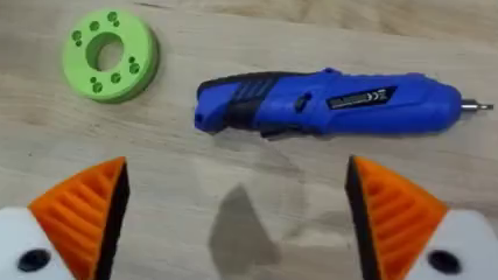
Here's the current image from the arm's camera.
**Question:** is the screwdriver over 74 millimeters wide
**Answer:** No

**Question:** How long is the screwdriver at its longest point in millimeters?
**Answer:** Around 198 millimeters

